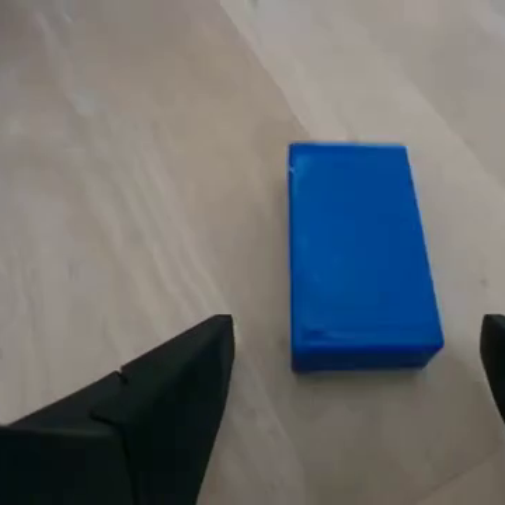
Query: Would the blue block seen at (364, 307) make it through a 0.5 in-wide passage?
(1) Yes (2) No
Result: 2
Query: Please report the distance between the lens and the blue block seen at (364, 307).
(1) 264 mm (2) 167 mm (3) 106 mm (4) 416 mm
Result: 3
